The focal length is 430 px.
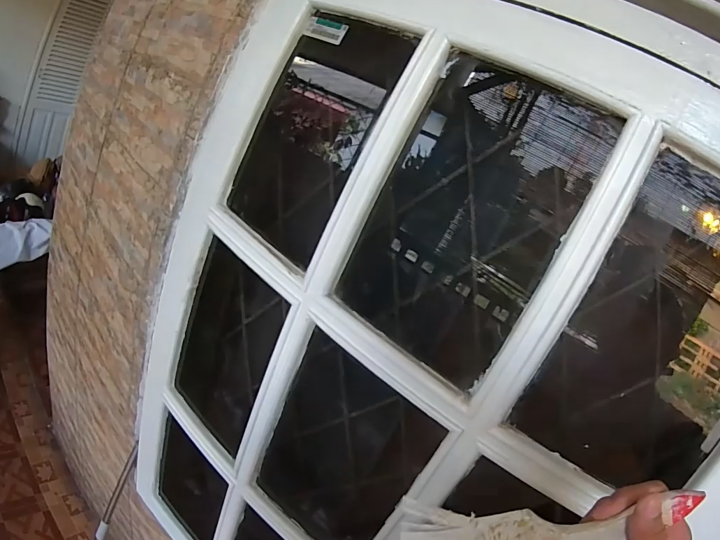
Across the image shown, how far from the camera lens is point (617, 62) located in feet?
1.07

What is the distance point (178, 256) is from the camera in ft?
2.33

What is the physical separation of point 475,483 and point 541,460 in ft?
2.60

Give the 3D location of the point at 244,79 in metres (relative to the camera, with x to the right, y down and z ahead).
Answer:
(-0.194, -0.295, 0.618)

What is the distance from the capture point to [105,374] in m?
0.98

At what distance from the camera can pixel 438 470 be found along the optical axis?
431mm

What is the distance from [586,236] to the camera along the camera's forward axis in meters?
0.35

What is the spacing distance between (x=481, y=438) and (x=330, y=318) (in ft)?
0.73

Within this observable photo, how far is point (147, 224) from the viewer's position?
0.76 m

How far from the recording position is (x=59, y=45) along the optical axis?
2522mm

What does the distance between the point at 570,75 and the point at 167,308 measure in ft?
2.42

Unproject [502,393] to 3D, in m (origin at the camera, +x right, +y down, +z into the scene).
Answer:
(0.137, 0.124, 0.397)

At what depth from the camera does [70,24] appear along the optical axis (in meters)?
2.39

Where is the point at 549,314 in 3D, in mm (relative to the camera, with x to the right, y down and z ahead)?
(175, 42, 371)

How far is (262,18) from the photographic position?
0.60 meters

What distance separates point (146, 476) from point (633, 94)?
45.53 inches
